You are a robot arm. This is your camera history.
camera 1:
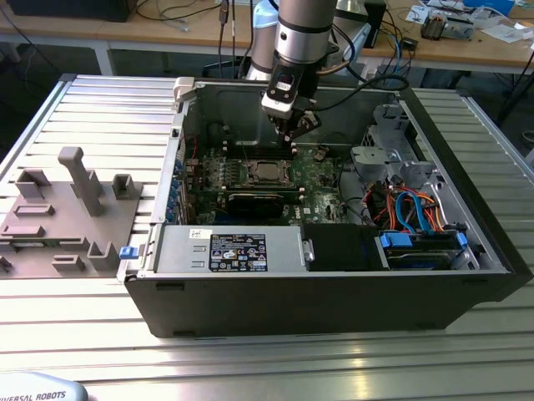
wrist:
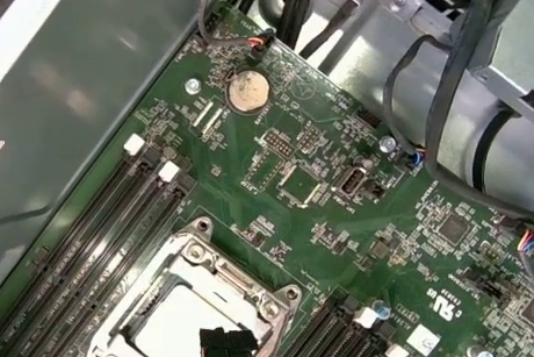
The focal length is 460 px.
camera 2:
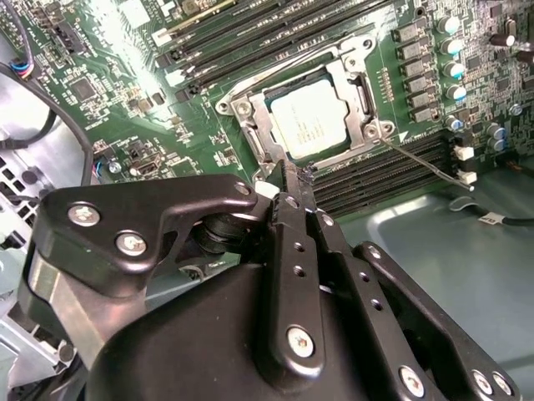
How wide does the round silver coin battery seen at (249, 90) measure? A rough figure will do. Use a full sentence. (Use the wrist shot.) The true width of the round silver coin battery seen at (249, 90) is 20 mm.
